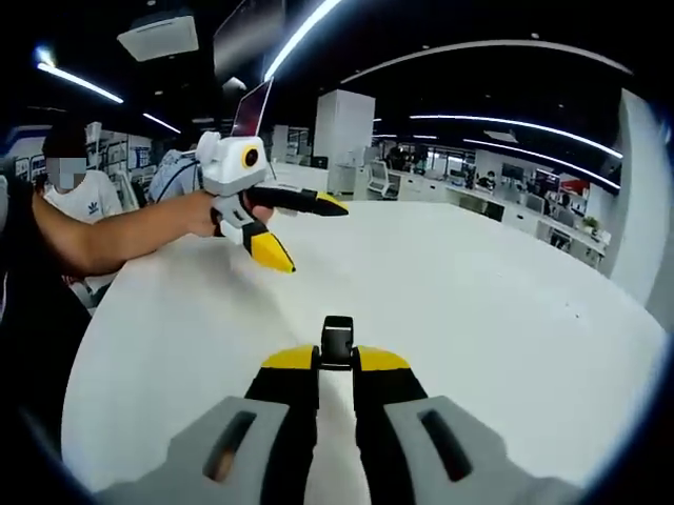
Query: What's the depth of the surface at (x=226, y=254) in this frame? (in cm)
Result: 31.0 cm.
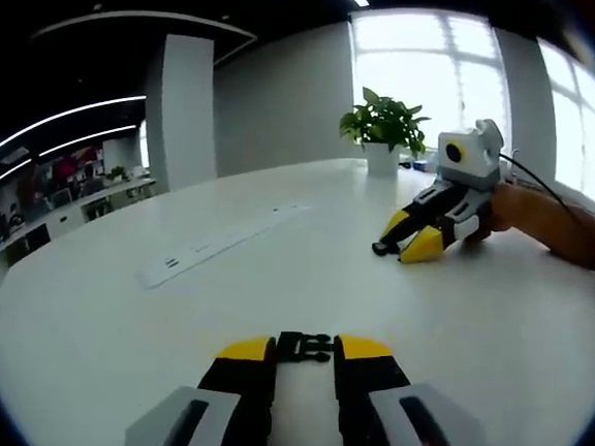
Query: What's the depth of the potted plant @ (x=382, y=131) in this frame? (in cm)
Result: 69.1 cm.
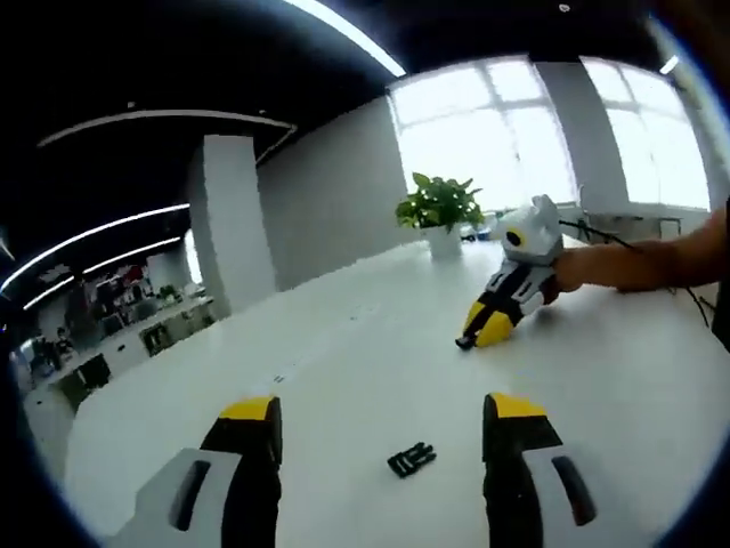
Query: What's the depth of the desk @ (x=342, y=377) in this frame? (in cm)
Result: 27.3 cm.
